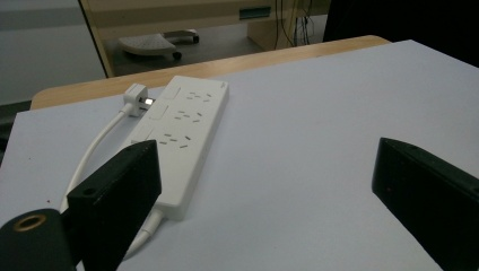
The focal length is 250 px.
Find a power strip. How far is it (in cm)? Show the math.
Location: (179, 122)
Edge pixels: (135, 127), (207, 154)
Size in the image = sqrt((207 - 135)^2 + (154 - 127)^2) = 77 px
Actual size: about 8.9 cm
Distance = focal length * actual size / size in the image = 250 * 8.9 / 77 = 28.9 cm
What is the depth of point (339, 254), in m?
0.212
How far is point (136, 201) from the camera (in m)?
0.078
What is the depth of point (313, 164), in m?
0.288
